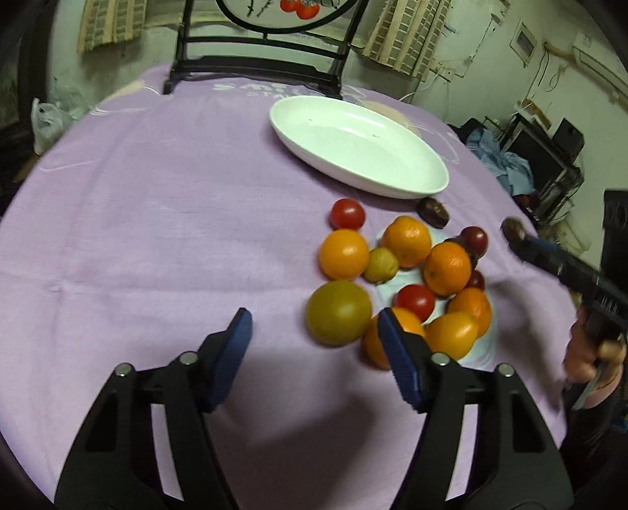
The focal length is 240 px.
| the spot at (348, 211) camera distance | 19.4cm |
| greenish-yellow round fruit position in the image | (339, 312) |
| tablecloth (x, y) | (137, 215) |
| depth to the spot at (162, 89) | 30.9cm |
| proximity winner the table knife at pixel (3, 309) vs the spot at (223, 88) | Can't see any table knife |
